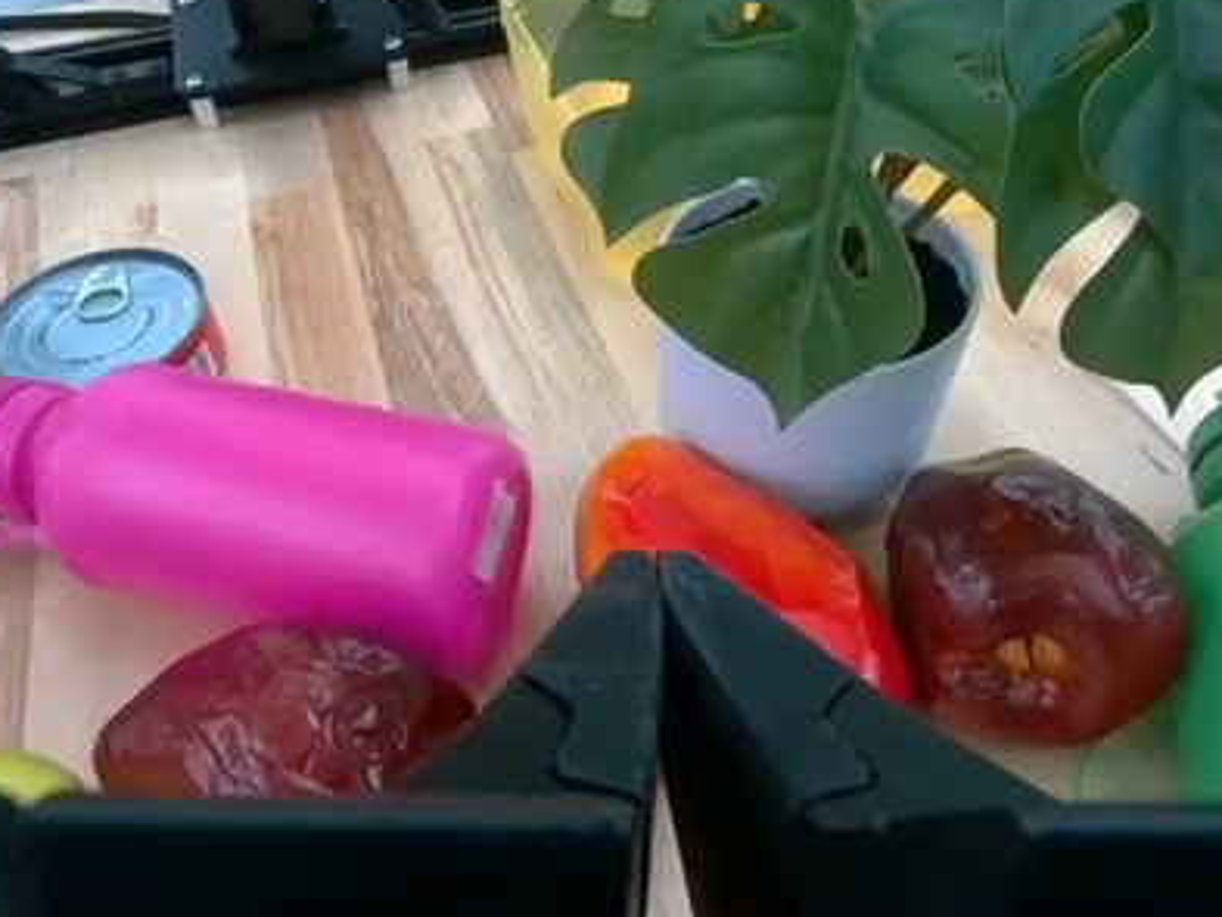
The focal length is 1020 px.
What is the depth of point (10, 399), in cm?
31.9
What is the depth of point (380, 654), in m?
0.252
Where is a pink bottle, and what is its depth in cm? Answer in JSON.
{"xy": [234, 495], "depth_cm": 27.9}
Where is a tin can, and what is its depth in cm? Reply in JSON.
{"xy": [110, 315], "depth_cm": 39.0}
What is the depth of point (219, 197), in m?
0.498
